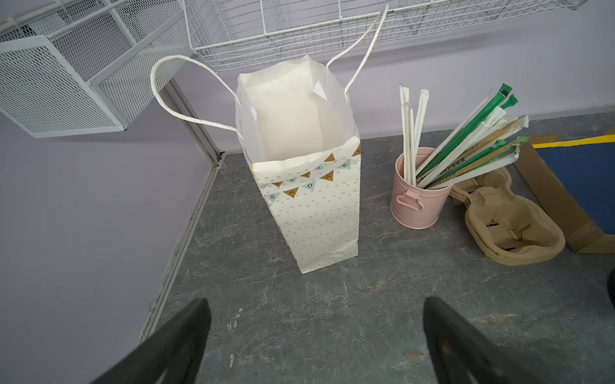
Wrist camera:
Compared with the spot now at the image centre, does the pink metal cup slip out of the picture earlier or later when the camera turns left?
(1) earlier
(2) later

1

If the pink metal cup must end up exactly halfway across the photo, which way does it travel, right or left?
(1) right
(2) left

2

